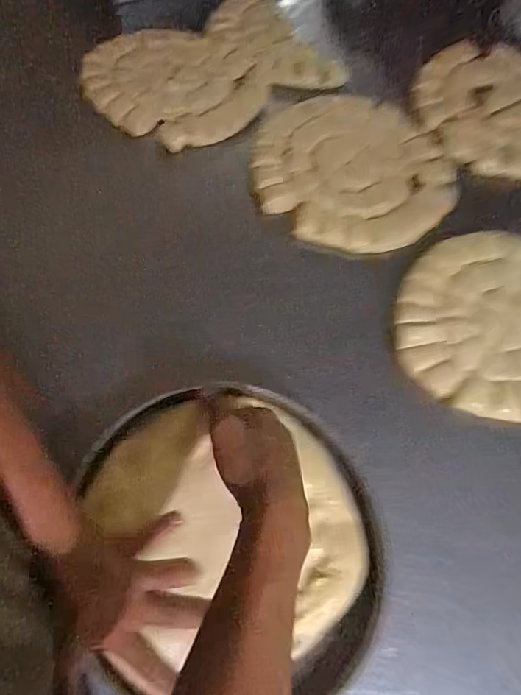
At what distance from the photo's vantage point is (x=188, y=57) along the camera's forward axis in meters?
0.709

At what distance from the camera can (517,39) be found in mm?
891

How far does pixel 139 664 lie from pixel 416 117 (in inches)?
33.11

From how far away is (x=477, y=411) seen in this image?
58.1 centimetres

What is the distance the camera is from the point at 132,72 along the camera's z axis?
0.684 m

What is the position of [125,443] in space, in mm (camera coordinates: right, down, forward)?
(-151, 107, 463)

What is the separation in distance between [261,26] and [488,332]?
2.067 feet

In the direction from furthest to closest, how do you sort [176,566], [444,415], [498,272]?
1. [498,272]
2. [444,415]
3. [176,566]

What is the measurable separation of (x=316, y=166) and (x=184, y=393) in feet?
1.371

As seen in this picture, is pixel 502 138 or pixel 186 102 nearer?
pixel 186 102

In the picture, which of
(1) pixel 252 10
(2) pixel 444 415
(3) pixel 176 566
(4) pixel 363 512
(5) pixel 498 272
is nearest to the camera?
(3) pixel 176 566

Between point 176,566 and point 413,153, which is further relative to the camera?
point 413,153

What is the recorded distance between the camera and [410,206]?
690 mm

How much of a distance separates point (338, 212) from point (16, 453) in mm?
535

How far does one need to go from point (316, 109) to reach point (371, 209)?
0.711 feet

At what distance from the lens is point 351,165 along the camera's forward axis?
2.282ft

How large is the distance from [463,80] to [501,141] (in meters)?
0.131

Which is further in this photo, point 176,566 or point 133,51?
point 133,51

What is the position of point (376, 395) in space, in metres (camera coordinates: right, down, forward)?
(0.136, 0.061, 0.571)

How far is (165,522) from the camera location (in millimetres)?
447

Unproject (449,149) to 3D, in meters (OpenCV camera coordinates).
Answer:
(0.290, -0.313, 0.753)

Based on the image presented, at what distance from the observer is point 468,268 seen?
25.97 inches

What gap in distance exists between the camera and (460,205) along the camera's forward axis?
706mm
